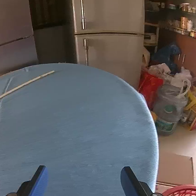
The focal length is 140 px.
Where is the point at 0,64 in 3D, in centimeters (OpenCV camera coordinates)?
(-54.9, -22.8, 68.0)

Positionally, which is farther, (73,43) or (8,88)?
(73,43)

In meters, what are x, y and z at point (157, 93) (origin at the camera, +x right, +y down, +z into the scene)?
(0.468, -0.056, 1.071)

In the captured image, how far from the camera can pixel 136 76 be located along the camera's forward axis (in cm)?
113.4

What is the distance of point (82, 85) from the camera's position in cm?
47.7

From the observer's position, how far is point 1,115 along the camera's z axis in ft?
1.129

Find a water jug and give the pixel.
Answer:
[171, 108]

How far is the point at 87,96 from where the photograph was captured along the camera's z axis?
0.418 metres

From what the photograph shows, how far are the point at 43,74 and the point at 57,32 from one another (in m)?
0.962

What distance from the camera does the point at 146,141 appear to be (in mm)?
275

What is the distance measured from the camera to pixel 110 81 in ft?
1.650

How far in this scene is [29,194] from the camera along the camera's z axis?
0.065m

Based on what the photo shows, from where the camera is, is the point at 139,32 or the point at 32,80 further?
the point at 139,32

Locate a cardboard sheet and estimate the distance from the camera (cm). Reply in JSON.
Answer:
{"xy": [175, 168], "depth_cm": 38.8}

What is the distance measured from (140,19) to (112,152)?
3.232 feet

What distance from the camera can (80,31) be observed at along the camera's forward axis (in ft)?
2.649

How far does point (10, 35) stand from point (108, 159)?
2.572 feet

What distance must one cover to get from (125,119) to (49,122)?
0.179 metres

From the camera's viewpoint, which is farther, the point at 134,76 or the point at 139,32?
the point at 134,76
